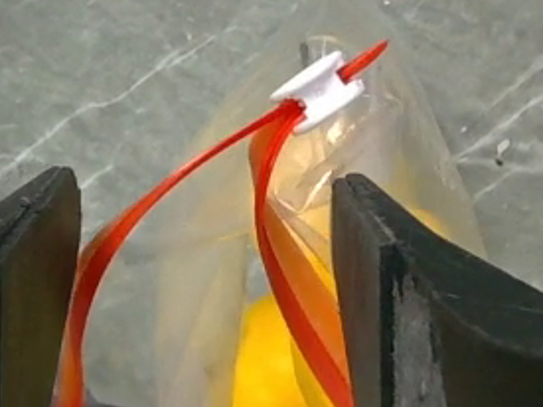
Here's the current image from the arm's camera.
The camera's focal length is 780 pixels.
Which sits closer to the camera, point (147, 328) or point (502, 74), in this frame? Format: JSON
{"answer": "point (502, 74)"}
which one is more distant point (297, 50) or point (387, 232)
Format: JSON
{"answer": "point (297, 50)"}
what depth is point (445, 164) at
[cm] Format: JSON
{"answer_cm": 37.7}
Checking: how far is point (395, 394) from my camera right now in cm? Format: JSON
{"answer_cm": 10.2}
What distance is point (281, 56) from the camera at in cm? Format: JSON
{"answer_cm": 42.1}
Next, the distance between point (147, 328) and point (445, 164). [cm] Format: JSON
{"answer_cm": 18.6}
